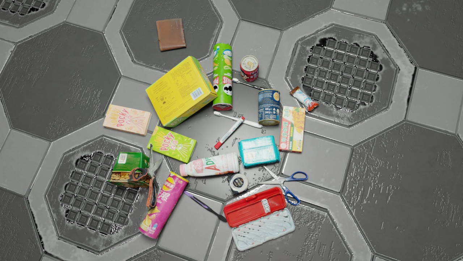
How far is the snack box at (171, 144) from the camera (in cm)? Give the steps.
Edge pixels: (151, 136), (192, 152)
True size parallel to the image plane: about 15.6 cm
Size in the image = sqrt((192 - 151)^2 + (152 - 136)^2) = 44 px
Focal length: about 330 px
Depth = focal length * true size / size in the image = 330 * 15.6 / 44 = 117.0 cm
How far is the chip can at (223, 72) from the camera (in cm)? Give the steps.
Edge pixels: (221, 42), (221, 110)
True size parallel to the image plane: about 24.2 cm
Size in the image = 110 - 42 = 68 px
Depth = focal length * true size / size in the image = 330 * 24.2 / 68 = 117.4 cm
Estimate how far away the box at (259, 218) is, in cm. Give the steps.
Edge pixels: (227, 223), (286, 200)
True size parallel to the image plane: about 20.2 cm
Size in the image = sqrt((286 - 227)^2 + (223 - 200)^2) = 63 px
Depth = focal length * true size / size in the image = 330 * 20.2 / 63 = 105.8 cm
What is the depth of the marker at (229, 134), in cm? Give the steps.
Edge pixels: (244, 117), (215, 148)
True size parallel to the image plane: about 14.8 cm
Size in the image = sqrt((244 - 215)^2 + (148 - 117)^2) = 42 px
Depth = focal length * true size / size in the image = 330 * 14.8 / 42 = 116.3 cm
